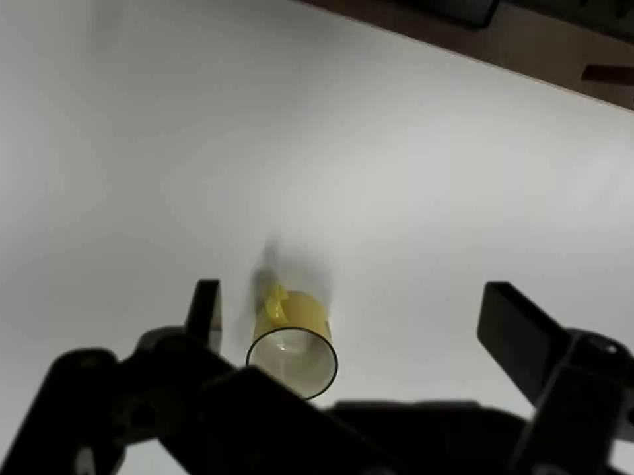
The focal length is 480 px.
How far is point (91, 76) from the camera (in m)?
0.486
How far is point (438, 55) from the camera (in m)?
0.459
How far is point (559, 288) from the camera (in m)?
0.551
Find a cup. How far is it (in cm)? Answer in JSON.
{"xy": [290, 350], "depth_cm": 58.5}
